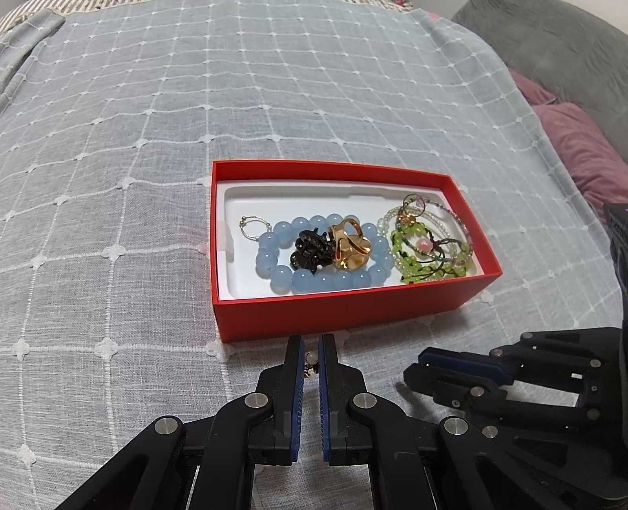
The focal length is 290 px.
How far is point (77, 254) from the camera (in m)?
0.16
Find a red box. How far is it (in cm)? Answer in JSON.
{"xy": [278, 316], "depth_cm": 13.7}
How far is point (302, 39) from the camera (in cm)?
49.0
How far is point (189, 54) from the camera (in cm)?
41.1
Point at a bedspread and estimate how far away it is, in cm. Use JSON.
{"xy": [118, 115], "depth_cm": 26.4}
